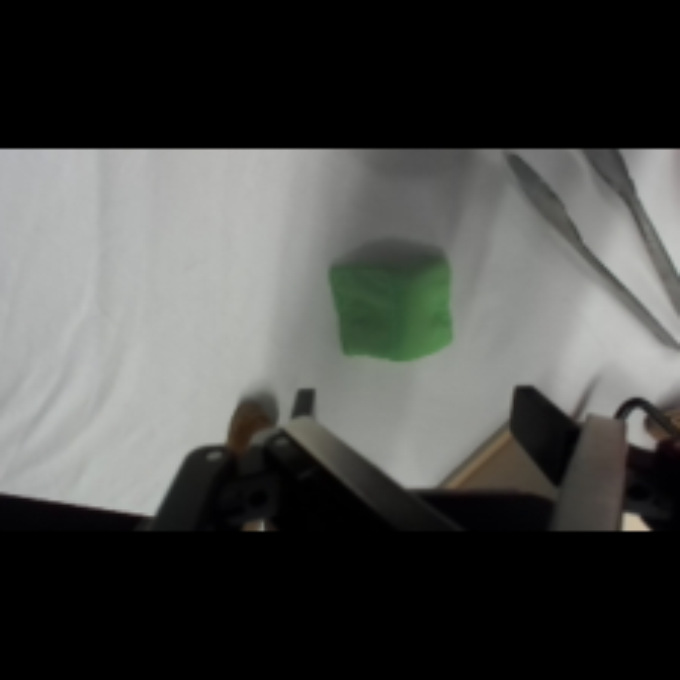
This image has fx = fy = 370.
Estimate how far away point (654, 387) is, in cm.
33.4
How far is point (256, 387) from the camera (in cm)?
34.6
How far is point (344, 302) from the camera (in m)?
0.306
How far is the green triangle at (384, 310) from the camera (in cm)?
30.6
